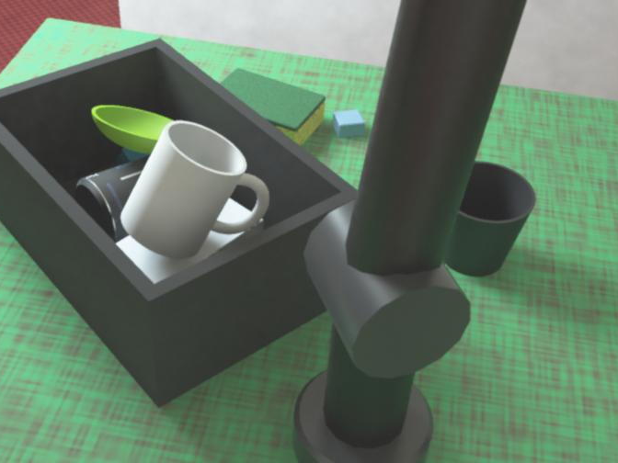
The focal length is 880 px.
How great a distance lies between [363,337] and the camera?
519mm

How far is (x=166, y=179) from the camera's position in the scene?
2.186 ft

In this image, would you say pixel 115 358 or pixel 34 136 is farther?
pixel 34 136

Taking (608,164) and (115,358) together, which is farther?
(608,164)

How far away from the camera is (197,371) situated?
69.7 centimetres

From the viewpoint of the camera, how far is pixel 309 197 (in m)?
0.755

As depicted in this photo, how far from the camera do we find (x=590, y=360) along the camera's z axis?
0.750 m

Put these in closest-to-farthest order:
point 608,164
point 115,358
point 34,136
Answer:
point 115,358 < point 34,136 < point 608,164

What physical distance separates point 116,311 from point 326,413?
0.583ft

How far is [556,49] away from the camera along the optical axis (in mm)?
1334

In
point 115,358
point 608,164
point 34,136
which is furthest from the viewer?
point 608,164

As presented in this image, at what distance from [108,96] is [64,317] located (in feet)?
0.753

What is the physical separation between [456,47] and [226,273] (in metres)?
0.290

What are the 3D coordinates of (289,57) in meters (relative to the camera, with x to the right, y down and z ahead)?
(-0.024, -0.216, 1.097)

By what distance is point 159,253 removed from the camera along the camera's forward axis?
69.3 centimetres

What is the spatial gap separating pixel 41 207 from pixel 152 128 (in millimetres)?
159

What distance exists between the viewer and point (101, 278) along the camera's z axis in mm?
672

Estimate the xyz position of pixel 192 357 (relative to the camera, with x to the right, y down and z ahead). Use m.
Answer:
(-0.089, 0.097, 0.683)

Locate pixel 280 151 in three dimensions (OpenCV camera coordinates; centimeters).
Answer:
(-2.4, -6.9, 76.1)

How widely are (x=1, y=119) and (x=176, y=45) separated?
34.8 cm

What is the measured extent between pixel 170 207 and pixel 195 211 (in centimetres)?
1.9

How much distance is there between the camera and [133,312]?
645mm
